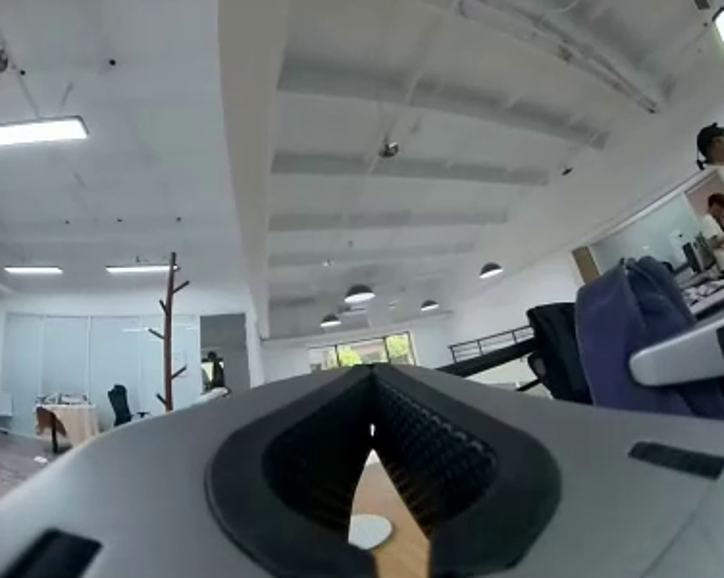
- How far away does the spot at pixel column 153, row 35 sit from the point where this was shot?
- 1482 mm
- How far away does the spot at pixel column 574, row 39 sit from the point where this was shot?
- 1805 mm
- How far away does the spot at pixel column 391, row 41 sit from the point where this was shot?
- 1976 mm
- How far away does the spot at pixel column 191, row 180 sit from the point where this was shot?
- 3286 mm
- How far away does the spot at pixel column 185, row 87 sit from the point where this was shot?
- 2055 mm
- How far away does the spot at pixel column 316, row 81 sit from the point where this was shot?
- 2261 mm
